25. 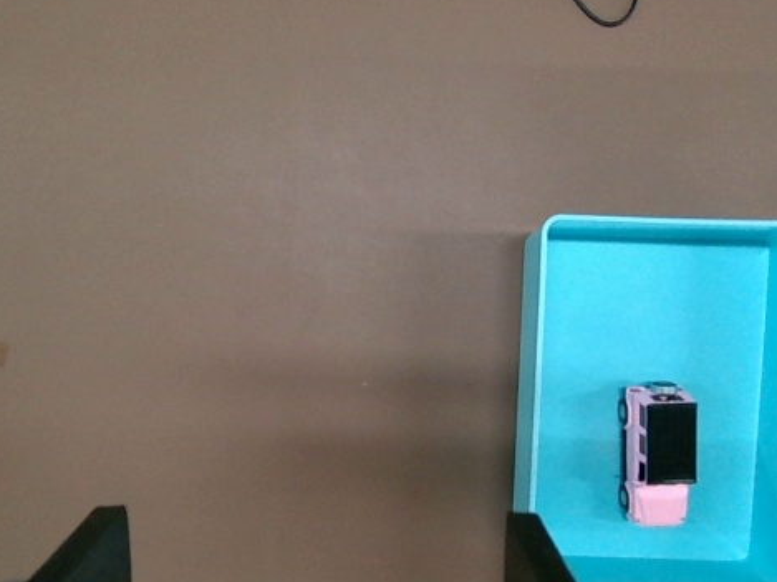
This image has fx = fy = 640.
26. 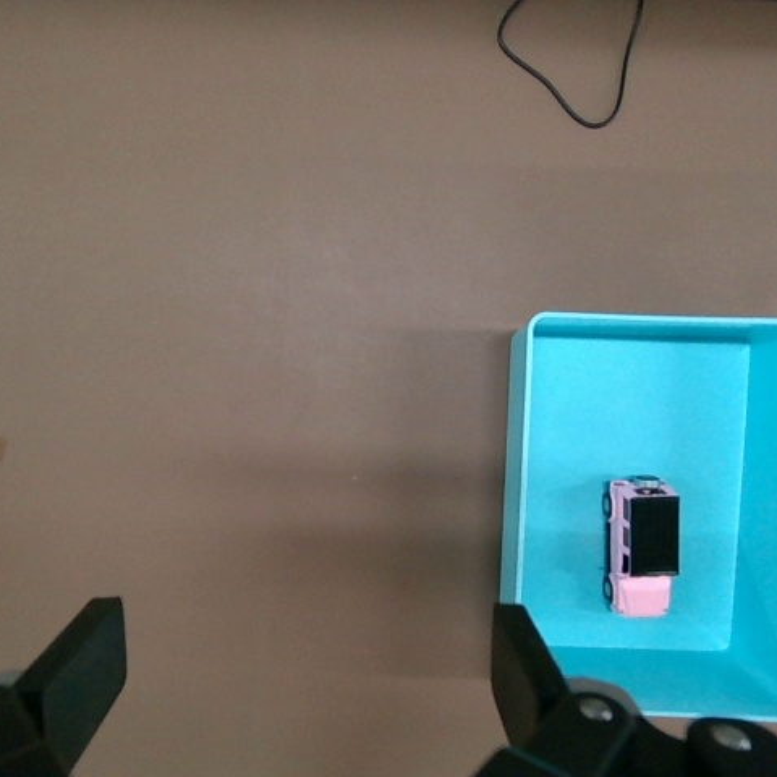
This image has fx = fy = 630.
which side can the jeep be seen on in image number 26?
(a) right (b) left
(a)
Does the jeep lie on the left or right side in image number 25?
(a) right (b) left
(a)
